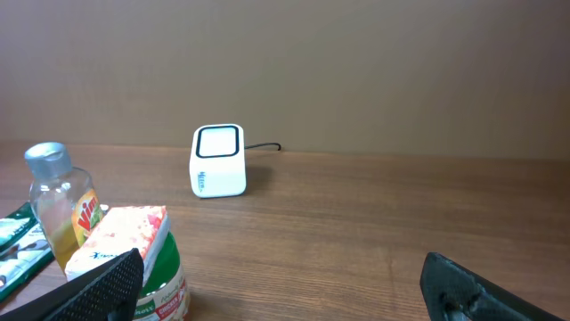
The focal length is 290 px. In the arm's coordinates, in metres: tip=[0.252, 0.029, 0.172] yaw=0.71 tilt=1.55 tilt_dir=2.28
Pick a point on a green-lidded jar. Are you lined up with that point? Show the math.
Green-lidded jar: pixel (163, 302)
Spot straight below the gripper: below the picture
Offset right in the picture ~ -0.105 m
Offset up in the picture ~ 0.097 m
Picture right, in the arm's axes = (cos(yaw), sin(yaw)) = (cos(0.71), sin(0.71)) = (0.758, 0.652)
Picture up, in the arm's axes = (-sin(yaw), cos(yaw)) = (-0.652, 0.758)
Move = offset right * picture right + offset up * picture up = -0.105 * (0.758, 0.652) + 0.097 * (-0.652, 0.758) = (-0.143, 0.005) m
Target = tip + move = (0.252, 0.029) + (-0.143, 0.005) = (0.109, 0.034) m
Distance to move = sqrt((-0.143)**2 + 0.005**2) = 0.143 m
Lined up (within 0.02 m)? 0.143 >= 0.02, so no
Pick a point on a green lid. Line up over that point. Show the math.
Green lid: pixel (166, 264)
Spot straight below the gripper: below the picture
Offset right in the picture ~ -0.102 m
Offset up in the picture ~ 0.113 m
Picture right, in the arm's axes = (cos(yaw), sin(yaw)) = (cos(0.71), sin(0.71)) = (0.758, 0.652)
Picture up, in the arm's axes = (-sin(yaw), cos(yaw)) = (-0.652, 0.758)
Move = offset right * picture right + offset up * picture up = -0.102 * (0.758, 0.652) + 0.113 * (-0.652, 0.758) = (-0.151, 0.019) m
Target = tip + move = (0.252, 0.029) + (-0.151, 0.019) = (0.101, 0.048) m
Distance to move = sqrt((-0.151)**2 + 0.019**2) = 0.152 m
Lined up to begin with (within 0.02 m)? 0.152 >= 0.02, so no
